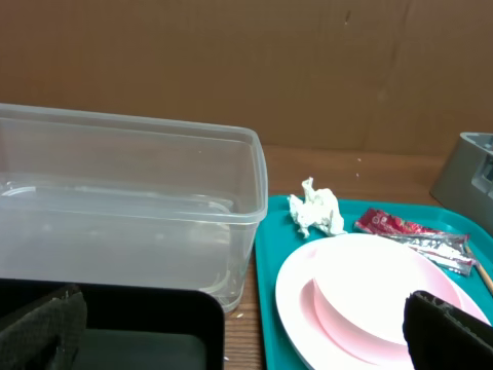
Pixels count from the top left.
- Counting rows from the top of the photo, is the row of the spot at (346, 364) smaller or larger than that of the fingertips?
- larger
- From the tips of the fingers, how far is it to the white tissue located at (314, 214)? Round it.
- 31 cm
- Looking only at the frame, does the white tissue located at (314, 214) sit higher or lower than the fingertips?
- higher
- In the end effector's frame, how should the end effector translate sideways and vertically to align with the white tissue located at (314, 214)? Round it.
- 8 cm right, then 13 cm down
